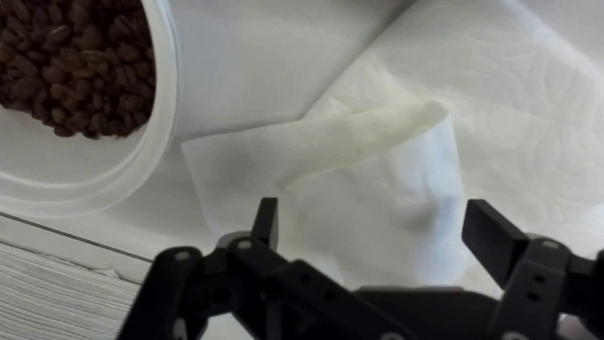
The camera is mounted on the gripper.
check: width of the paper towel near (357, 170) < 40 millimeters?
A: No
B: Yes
A
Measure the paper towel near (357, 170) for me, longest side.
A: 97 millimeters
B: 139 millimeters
B
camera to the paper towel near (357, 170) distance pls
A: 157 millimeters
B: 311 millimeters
A
